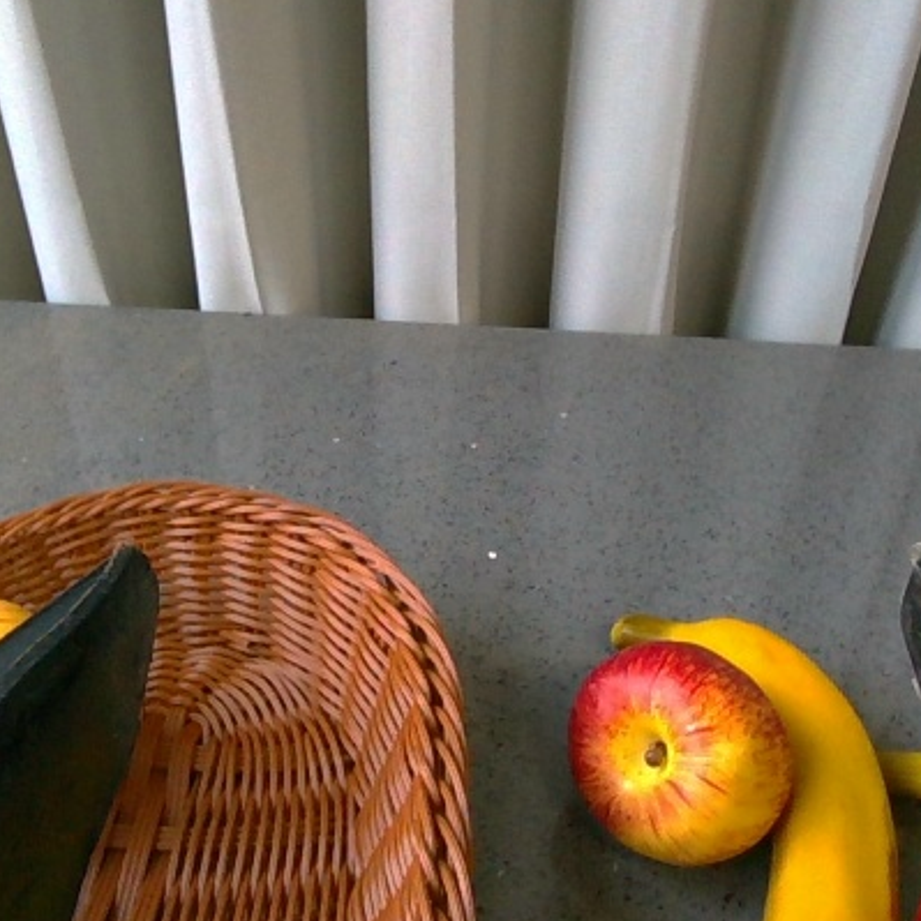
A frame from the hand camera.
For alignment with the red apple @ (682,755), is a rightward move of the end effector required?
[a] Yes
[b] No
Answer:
[a]
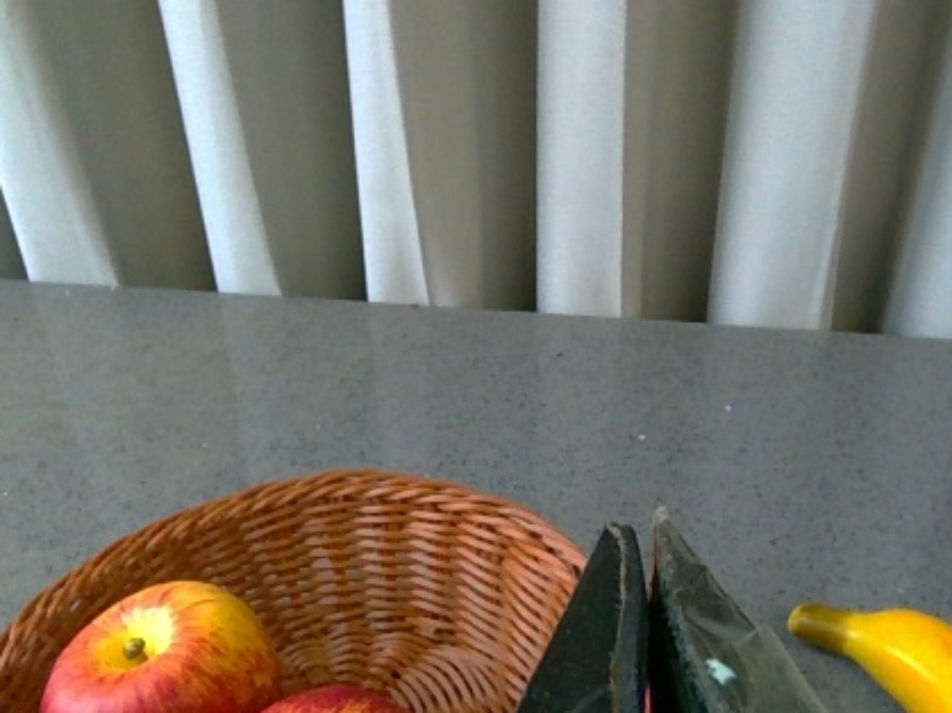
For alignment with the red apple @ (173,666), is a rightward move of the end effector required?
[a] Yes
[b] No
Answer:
[b]
